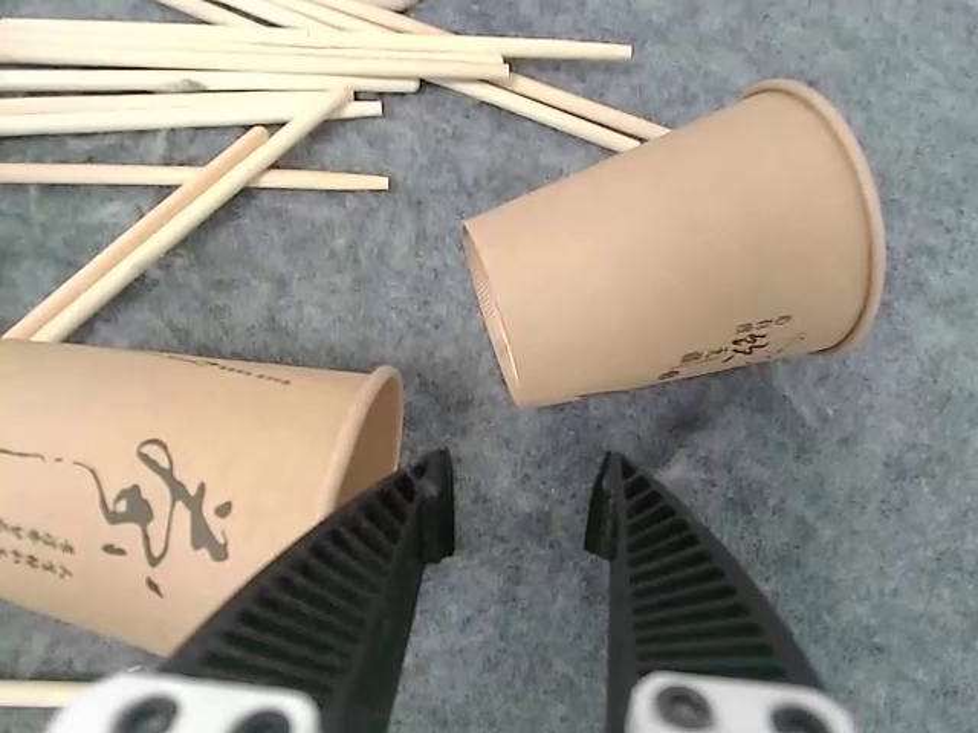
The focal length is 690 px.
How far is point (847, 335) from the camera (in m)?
0.17
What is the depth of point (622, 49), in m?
0.23
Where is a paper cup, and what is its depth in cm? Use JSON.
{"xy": [718, 248], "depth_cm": 15.6}
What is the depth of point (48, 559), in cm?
12.5
